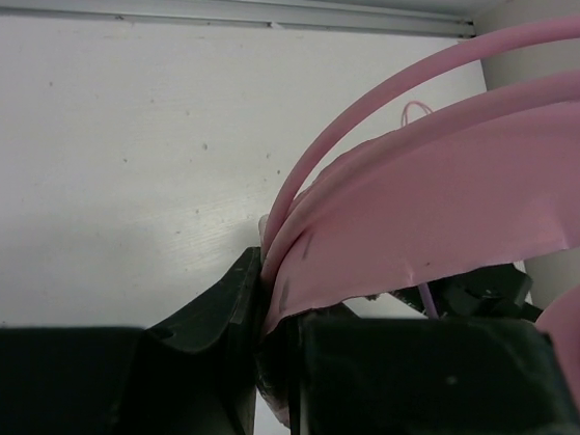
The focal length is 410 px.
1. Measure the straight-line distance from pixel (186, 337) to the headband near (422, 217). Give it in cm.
5.8 centimeters
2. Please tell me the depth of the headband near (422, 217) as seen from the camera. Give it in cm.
9.3 centimeters
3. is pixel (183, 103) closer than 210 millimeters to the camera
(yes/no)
No
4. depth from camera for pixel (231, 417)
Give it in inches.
2.9 inches
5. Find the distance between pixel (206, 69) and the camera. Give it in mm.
522 millimeters
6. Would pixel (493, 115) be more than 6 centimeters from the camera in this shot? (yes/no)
Yes
